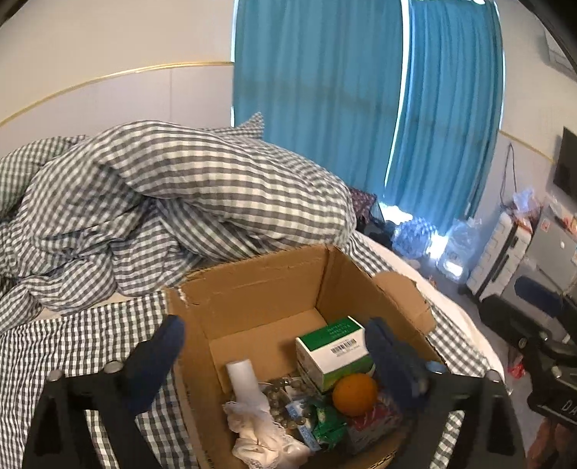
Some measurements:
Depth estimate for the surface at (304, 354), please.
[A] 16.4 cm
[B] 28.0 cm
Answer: [B] 28.0 cm
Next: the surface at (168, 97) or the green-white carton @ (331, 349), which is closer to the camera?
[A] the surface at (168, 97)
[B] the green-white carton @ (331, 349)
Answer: [B] the green-white carton @ (331, 349)
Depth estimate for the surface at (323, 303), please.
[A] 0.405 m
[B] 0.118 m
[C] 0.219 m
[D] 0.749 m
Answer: [A] 0.405 m
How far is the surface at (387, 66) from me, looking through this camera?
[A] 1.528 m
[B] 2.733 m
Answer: [A] 1.528 m
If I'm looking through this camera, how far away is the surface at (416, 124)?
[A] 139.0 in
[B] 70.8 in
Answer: [B] 70.8 in
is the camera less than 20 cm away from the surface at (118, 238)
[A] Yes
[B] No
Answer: [B] No
